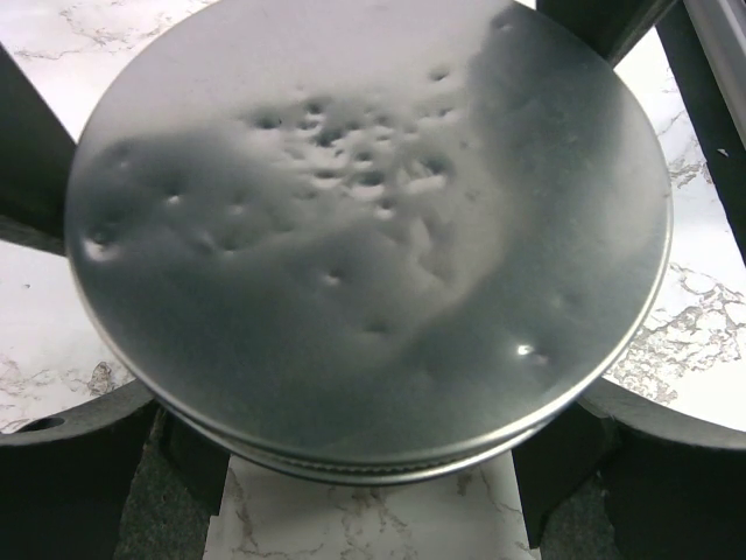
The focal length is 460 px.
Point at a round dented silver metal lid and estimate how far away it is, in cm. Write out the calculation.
Position in the image: (368, 228)
Edges: (67, 232), (668, 232)
Size in pixels = 668 - 67 = 601 px
Physical size: about 8.1 cm
Distance = focal length * physical size / size in pixels = 460 * 8.1 / 601 = 6.2 cm
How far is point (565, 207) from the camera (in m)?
0.062
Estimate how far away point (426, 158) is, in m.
0.065
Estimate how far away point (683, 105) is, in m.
0.207
